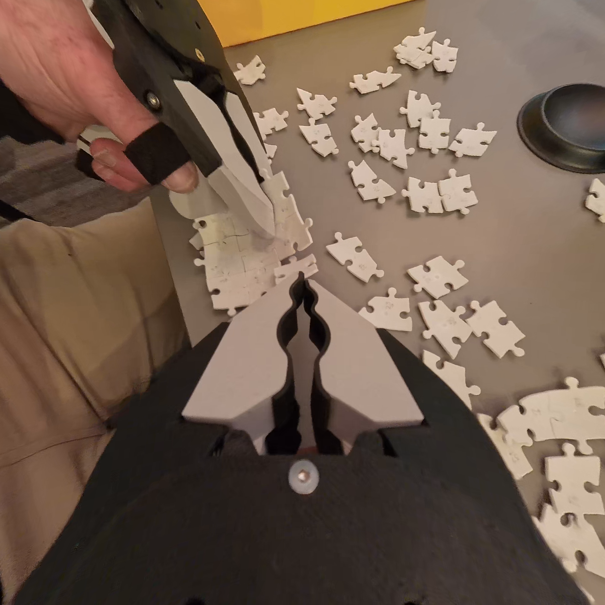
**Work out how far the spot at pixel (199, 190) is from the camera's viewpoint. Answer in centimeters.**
16.2

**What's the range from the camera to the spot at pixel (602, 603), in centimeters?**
12.6

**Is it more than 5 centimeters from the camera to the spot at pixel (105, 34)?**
Yes.

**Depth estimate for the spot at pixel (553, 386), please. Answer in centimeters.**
15.6

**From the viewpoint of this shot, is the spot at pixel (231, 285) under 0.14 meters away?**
No.

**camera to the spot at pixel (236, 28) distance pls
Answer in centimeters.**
25.6

